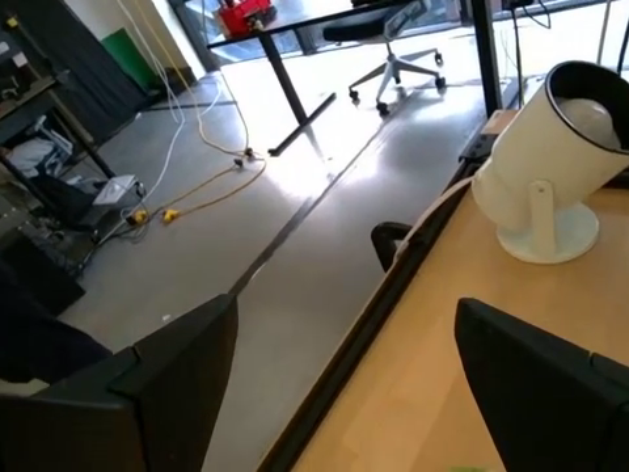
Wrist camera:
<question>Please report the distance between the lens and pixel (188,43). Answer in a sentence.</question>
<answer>In this image, the depth of pixel (188,43) is roughly 471 centimetres.</answer>
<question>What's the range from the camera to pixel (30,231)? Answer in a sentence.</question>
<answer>The depth at pixel (30,231) is 240 centimetres.</answer>
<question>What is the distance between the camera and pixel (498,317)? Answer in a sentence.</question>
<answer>Measured from the camera, pixel (498,317) is 9 centimetres away.</answer>
